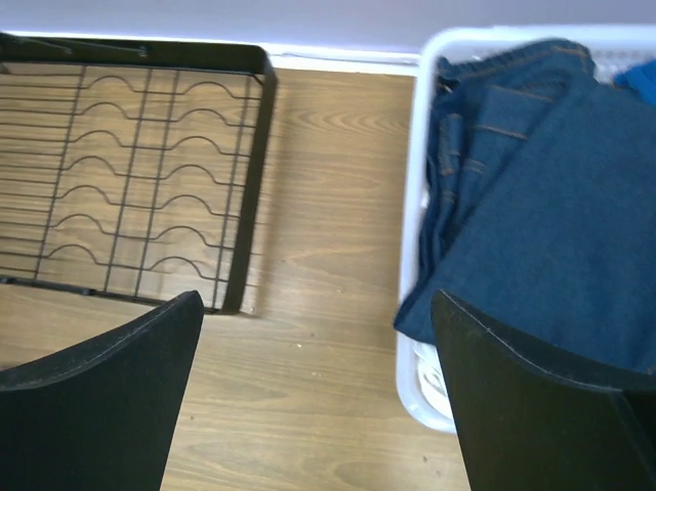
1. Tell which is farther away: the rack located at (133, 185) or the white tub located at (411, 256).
rack
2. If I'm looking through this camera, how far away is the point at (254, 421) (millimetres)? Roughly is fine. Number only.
424
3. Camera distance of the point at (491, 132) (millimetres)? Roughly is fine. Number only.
339
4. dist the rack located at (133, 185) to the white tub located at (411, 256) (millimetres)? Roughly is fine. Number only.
354
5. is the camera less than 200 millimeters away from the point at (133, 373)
Yes
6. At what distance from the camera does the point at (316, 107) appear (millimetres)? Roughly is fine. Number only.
478
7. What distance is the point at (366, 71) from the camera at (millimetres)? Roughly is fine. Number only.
478
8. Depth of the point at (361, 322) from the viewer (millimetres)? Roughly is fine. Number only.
430
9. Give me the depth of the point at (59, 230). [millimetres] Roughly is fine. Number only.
487
